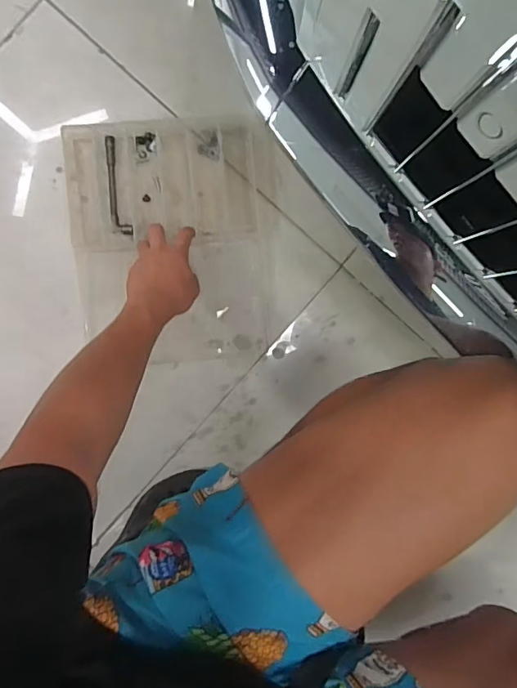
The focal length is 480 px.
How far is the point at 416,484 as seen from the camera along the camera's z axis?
392mm

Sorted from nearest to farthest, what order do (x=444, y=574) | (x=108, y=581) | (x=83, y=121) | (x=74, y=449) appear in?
(x=74, y=449) → (x=108, y=581) → (x=83, y=121) → (x=444, y=574)

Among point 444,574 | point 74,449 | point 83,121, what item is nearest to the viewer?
point 74,449

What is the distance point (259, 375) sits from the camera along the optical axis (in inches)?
29.58

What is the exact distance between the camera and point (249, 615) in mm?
378

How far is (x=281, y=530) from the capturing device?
386 mm

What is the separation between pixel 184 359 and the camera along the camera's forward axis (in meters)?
0.742

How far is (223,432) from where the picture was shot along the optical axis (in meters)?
0.745

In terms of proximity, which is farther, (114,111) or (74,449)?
(114,111)

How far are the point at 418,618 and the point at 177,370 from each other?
55.2 centimetres

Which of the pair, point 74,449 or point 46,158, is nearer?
point 74,449

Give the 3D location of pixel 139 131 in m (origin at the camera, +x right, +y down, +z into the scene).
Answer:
(-0.176, -0.315, 0.714)

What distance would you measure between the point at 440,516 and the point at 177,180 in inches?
22.72

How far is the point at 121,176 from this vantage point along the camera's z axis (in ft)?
2.367

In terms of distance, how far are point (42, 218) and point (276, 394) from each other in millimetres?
449

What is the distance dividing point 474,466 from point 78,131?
0.672 meters

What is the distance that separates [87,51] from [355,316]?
560mm

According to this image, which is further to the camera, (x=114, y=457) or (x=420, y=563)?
(x=114, y=457)

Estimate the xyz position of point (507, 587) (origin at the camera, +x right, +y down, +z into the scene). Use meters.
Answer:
(0.397, 0.389, 0.771)

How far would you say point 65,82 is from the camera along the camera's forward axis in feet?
2.327

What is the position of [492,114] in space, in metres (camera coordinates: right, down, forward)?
(0.143, -0.140, 0.295)

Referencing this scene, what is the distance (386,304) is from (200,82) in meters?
0.442

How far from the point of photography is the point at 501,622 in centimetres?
57.8
